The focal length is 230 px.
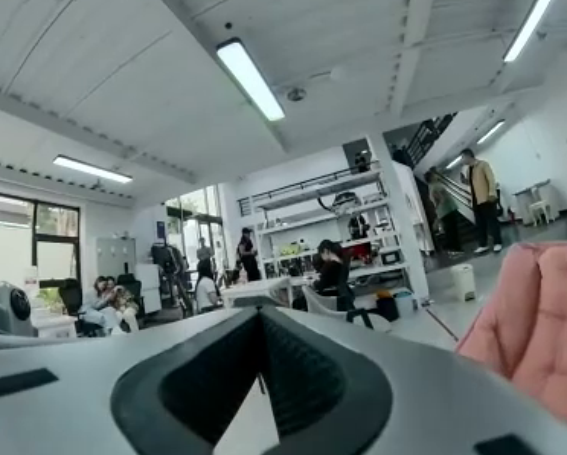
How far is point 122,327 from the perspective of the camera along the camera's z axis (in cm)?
277.1

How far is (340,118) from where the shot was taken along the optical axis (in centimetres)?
321.9

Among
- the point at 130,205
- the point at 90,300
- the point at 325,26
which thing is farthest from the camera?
the point at 130,205

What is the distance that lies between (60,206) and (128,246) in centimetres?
159.2

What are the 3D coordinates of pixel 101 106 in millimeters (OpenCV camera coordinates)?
(-1907, -1239, 1771)

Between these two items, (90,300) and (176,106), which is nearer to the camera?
(176,106)

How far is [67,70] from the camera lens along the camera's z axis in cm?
121.3

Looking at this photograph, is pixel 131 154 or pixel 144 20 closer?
pixel 144 20

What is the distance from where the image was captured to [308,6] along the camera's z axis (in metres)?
1.39

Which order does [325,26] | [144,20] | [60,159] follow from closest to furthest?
[144,20] < [325,26] < [60,159]

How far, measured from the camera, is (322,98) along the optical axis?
2.68m

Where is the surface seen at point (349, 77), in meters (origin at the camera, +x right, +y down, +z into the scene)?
(0.828, -1.744, 2.358)

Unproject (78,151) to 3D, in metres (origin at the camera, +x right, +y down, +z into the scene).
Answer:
(-2.814, -0.971, 2.340)

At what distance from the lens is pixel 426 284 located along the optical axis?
2.88 m

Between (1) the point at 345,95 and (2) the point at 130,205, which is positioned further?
(2) the point at 130,205

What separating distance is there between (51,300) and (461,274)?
6037mm

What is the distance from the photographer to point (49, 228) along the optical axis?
119.43 inches

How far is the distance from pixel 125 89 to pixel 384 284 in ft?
13.31

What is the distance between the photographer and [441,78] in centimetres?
254.8

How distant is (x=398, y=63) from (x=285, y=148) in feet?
6.84

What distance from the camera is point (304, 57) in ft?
6.41

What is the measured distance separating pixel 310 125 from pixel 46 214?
4.97 metres

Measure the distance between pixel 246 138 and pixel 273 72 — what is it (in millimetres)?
1232
